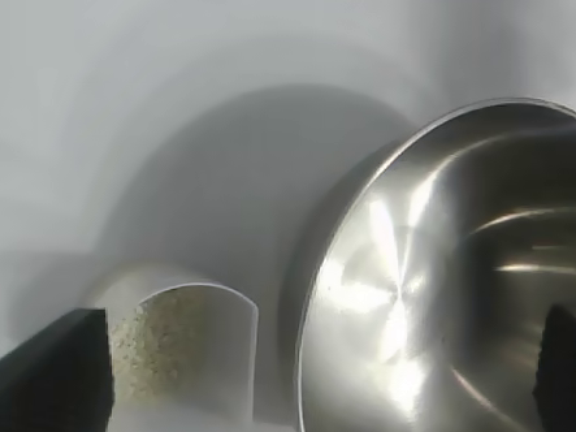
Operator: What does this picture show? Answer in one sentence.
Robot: A shiny metal bowl sits on a white surface beside a white cup-like container with some yellowish-brown grainy material in it, with dark gripper fingers at the left and right edges.
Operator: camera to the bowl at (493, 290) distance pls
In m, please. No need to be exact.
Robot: 0.37 metres.
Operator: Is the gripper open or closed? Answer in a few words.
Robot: It is open.
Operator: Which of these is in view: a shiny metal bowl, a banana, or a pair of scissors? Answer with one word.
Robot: Bowl
